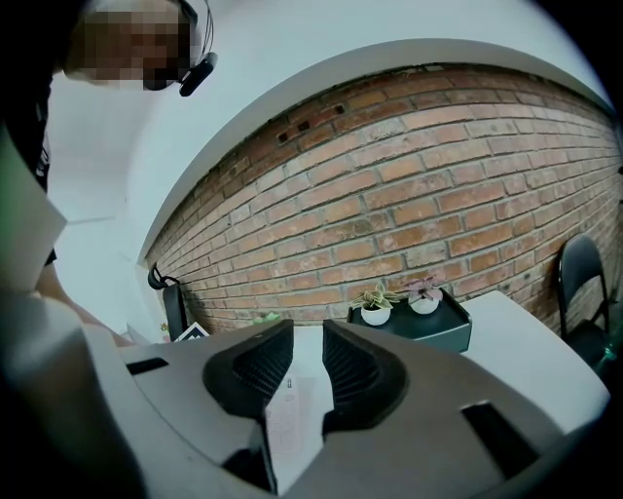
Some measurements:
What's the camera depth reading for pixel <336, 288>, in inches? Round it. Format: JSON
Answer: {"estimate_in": 17}
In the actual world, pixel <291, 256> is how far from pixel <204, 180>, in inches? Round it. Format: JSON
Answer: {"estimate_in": 23}
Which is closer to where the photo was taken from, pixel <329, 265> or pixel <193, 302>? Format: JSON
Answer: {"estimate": "pixel <329, 265>"}
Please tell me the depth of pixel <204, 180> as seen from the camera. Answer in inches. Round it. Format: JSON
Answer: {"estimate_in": 23}
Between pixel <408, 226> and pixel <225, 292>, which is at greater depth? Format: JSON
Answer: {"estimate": "pixel <225, 292>"}
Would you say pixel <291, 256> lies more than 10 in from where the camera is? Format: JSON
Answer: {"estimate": true}
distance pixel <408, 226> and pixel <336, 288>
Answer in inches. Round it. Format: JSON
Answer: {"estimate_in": 10}
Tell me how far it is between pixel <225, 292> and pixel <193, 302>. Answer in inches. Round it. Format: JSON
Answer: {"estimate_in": 19}
